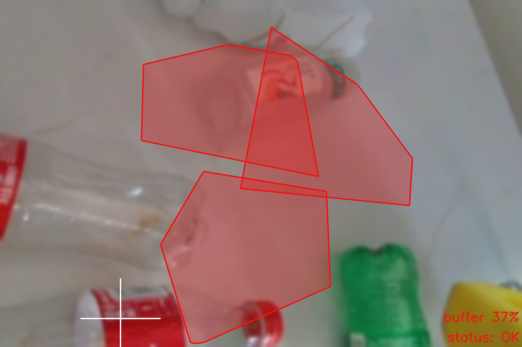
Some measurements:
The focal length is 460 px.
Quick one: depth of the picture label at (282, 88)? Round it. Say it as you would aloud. thirty-five centimetres
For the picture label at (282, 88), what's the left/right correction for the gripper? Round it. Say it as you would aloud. right five centimetres
